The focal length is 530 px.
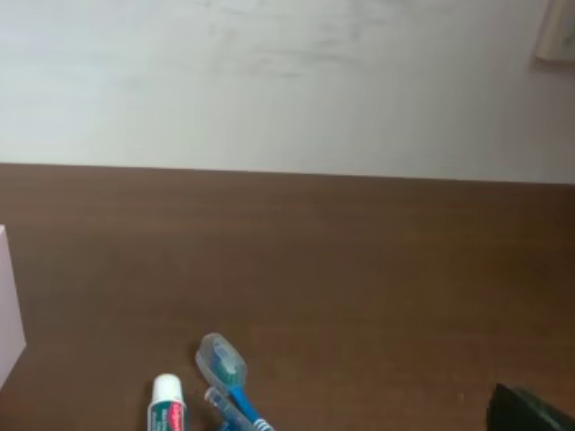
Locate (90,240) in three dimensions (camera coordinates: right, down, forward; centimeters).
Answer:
(-17.7, 2.2, 45.8)

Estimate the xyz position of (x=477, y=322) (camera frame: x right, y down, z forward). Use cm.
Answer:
(13.7, 7.9, 42.2)

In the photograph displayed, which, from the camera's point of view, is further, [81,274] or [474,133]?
[474,133]

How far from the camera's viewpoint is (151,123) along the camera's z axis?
0.592 metres

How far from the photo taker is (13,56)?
20.98 inches

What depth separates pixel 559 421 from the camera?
0.263 feet

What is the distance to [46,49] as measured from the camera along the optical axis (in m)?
0.535

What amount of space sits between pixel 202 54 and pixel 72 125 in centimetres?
16.8

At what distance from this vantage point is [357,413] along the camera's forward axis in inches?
12.69

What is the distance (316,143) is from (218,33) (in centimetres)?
16.7

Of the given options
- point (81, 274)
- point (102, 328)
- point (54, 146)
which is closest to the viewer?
point (102, 328)

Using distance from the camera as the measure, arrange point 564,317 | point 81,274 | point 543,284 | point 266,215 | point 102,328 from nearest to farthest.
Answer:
point 102,328 → point 81,274 → point 564,317 → point 543,284 → point 266,215

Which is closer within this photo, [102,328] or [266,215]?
[102,328]

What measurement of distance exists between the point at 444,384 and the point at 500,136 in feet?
1.266

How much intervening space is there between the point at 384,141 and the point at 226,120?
0.183 metres

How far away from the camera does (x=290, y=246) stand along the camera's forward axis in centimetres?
48.8

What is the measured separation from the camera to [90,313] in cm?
36.8

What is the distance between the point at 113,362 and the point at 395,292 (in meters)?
0.229

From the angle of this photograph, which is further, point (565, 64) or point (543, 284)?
point (565, 64)

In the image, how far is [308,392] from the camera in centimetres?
33.2

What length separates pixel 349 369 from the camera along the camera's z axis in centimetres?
35.6

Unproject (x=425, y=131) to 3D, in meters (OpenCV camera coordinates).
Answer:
(0.151, -0.094, 0.643)

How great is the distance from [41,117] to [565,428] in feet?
1.972
